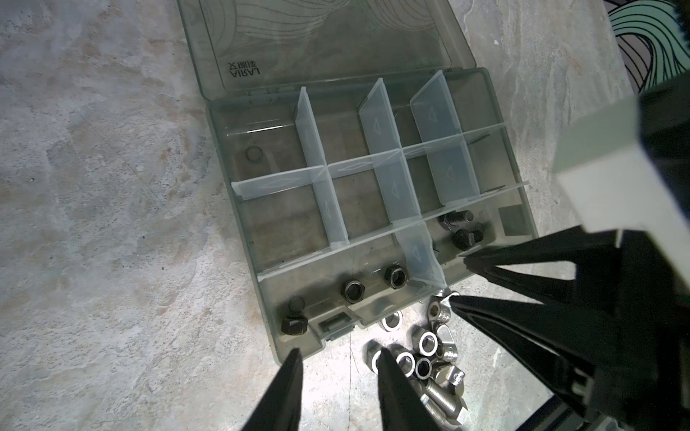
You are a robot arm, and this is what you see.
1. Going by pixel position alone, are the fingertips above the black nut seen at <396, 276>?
no
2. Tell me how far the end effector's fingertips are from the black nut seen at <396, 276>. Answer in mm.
176 mm
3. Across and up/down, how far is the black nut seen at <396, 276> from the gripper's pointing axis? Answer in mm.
right 63 mm, then down 77 mm
